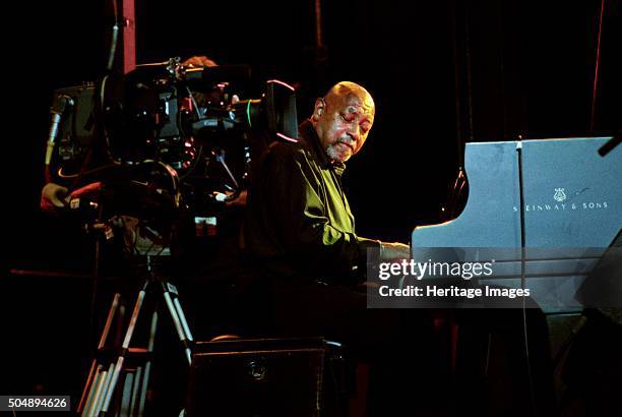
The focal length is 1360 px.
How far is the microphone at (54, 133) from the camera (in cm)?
576.2
